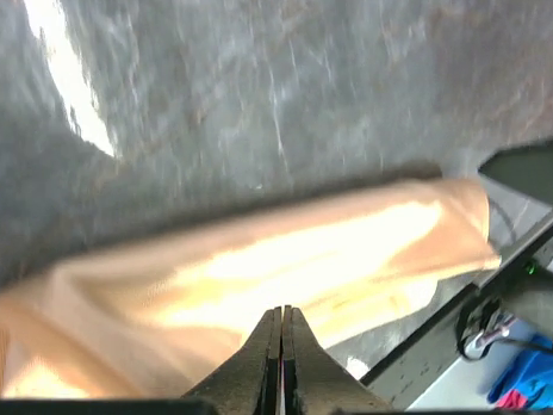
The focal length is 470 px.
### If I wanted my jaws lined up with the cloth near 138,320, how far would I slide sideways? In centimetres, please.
For the cloth near 138,320: 4.6 cm left.

